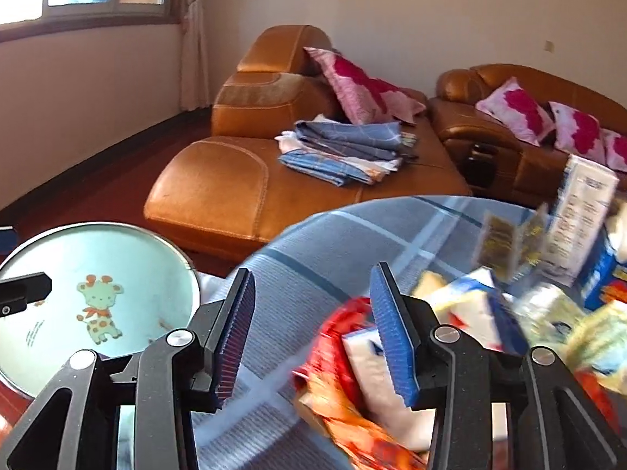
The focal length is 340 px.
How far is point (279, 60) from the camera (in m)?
1.382
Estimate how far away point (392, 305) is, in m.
0.087
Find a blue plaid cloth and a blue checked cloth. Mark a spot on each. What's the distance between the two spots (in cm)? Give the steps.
Blue plaid cloth: pixel (333, 170), depth ~ 93.1 cm
Blue checked cloth: pixel (242, 462), depth ~ 12.1 cm
Difference across the image ~ 21.2 cm
Depth difference = 93.1 - 12.1 = 81.0 cm
Total distance = sqrt(difference across the image**2 + depth difference**2) = sqrt(21.2**2 + 81.0**2) = 83.7 cm
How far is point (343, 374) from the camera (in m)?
0.140
